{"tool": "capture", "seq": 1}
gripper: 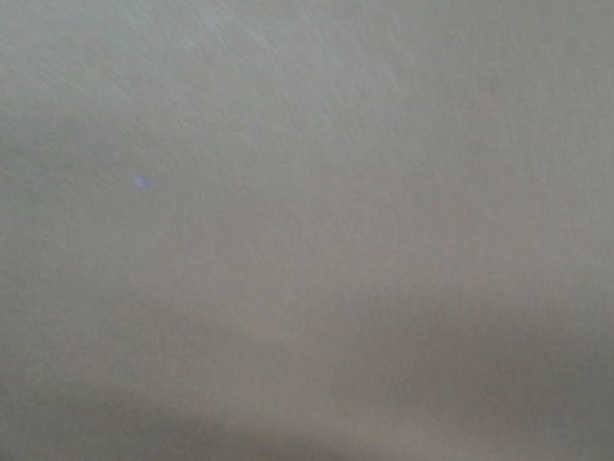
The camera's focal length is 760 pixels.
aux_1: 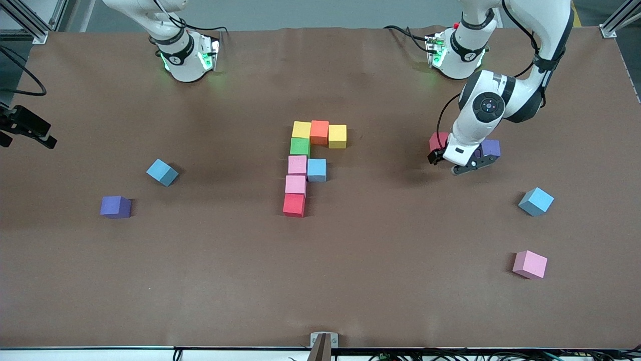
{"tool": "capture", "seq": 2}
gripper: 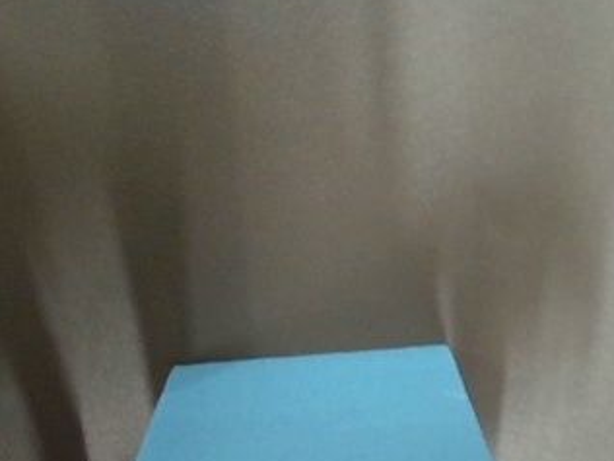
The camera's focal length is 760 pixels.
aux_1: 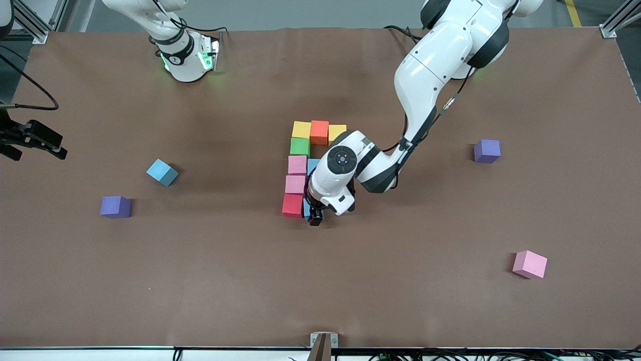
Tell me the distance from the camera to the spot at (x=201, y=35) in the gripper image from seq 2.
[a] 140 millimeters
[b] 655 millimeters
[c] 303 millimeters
[a] 140 millimeters
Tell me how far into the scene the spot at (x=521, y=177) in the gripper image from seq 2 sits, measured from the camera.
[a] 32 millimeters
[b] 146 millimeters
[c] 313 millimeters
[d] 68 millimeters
[b] 146 millimeters
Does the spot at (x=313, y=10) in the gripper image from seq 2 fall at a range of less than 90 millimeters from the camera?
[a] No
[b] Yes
[a] No
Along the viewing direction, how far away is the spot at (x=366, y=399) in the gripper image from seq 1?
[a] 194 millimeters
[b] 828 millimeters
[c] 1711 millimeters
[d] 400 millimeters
[a] 194 millimeters
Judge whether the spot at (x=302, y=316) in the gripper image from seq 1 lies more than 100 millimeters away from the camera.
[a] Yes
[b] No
[a] Yes
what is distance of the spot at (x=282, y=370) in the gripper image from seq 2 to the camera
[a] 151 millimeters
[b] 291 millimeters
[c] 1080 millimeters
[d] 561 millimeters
[a] 151 millimeters
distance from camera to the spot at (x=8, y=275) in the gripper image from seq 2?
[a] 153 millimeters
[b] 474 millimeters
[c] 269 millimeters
[a] 153 millimeters
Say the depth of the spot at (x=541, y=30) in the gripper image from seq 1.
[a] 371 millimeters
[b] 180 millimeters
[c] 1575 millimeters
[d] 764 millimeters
[b] 180 millimeters
